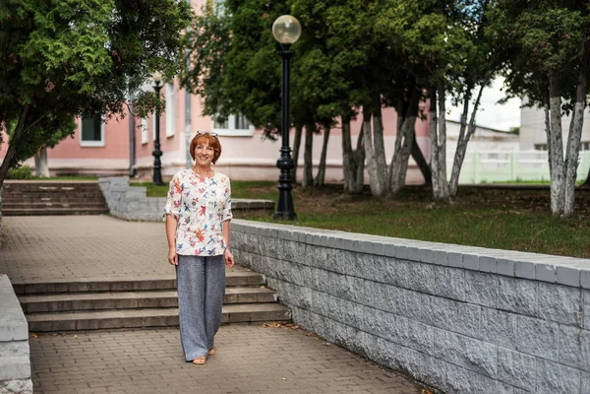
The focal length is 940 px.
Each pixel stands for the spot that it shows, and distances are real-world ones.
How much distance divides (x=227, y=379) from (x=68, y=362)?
5.17 feet

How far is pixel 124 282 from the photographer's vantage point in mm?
11047

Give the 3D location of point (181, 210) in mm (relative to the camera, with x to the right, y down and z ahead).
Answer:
(-991, 116, 8234)

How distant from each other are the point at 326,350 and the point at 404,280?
1.58 meters

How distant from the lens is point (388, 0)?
61.3 ft

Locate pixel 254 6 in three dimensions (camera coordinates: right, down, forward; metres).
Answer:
(-1.05, -4.90, 24.30)

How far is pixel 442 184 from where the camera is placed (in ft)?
69.0

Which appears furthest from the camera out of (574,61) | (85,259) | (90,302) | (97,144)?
(97,144)

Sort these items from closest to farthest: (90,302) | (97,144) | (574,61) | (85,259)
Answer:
(90,302) < (85,259) < (574,61) < (97,144)

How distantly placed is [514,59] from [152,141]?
2175cm

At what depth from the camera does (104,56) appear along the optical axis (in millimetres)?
8914

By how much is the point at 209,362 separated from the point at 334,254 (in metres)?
1.73

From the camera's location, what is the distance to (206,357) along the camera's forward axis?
8.50 m

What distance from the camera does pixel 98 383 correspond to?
765 cm

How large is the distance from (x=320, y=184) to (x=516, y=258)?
74.5 feet

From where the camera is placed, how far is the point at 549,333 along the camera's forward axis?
19.5 feet

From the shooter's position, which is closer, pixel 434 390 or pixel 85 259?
pixel 434 390

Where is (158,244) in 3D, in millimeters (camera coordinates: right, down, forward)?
(-2283, 800, 15820)

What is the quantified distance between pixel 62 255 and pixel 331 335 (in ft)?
19.9

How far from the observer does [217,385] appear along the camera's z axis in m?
7.59

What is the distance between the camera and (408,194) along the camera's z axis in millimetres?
23297

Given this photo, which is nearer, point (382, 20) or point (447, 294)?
point (447, 294)

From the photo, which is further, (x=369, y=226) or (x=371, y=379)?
(x=369, y=226)
